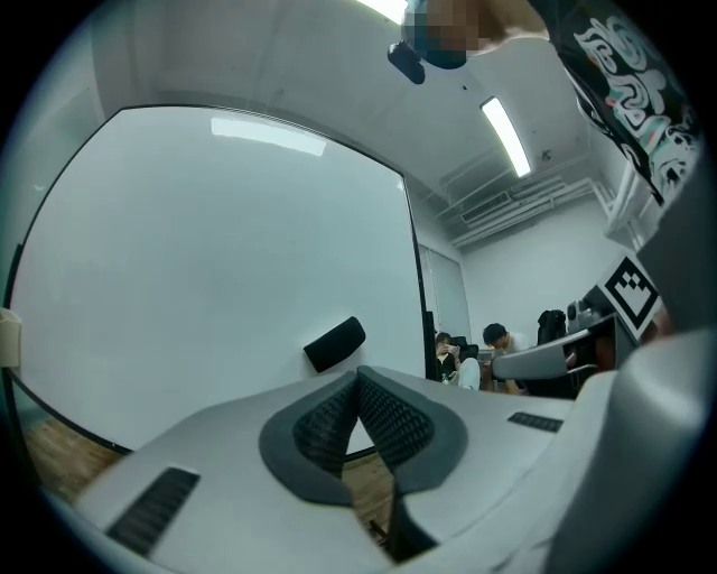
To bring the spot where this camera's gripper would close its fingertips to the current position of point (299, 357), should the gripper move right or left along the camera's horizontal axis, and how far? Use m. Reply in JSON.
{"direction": "left", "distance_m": 0.106}

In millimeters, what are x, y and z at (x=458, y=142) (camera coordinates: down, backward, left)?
(-2008, -1739, -1414)

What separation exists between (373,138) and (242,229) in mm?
2431

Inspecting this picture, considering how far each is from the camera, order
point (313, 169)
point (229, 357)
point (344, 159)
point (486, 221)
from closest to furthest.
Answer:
point (229, 357)
point (313, 169)
point (344, 159)
point (486, 221)

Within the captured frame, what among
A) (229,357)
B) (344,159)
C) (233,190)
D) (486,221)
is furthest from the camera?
(486,221)

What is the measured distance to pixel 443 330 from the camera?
91.94 inches

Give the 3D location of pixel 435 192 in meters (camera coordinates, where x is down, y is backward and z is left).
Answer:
(-1.692, -2.674, -1.395)

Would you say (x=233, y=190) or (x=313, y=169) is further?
(x=313, y=169)

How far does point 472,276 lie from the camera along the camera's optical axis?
3035mm

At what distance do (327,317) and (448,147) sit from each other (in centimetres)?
288.4

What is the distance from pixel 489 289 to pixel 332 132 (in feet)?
11.788

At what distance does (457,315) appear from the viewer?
2.681 meters

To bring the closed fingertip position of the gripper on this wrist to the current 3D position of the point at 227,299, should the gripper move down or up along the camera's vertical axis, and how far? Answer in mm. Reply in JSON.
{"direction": "up", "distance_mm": 31}

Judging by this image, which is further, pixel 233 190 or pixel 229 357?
pixel 233 190

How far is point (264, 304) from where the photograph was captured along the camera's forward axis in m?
0.258

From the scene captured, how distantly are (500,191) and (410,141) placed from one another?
6.659 ft

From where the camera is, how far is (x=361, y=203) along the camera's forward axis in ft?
1.436

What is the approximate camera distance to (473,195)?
262.8cm

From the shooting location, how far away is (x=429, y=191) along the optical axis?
269.2cm

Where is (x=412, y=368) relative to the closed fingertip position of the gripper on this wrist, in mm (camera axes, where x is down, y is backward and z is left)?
(150, -271, -127)

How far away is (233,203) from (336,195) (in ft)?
0.792

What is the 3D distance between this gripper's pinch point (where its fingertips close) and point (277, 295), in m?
0.221

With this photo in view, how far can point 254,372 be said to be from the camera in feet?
0.727

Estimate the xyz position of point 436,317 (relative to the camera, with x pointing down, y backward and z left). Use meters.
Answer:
(0.470, -2.320, -1.146)

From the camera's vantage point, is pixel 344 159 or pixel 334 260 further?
pixel 344 159

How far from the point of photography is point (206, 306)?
0.209m

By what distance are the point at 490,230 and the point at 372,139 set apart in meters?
2.540
